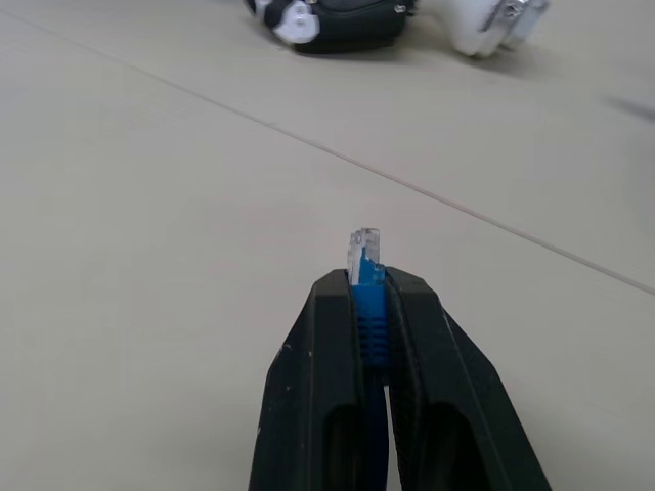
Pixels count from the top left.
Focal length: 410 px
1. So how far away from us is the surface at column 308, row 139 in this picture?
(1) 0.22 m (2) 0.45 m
(1)
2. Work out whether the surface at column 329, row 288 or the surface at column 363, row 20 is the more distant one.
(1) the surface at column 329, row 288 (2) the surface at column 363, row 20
(2)
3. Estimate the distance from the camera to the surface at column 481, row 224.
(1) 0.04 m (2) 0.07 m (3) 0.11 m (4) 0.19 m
(4)
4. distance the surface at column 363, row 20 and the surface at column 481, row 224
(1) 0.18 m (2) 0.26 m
(1)
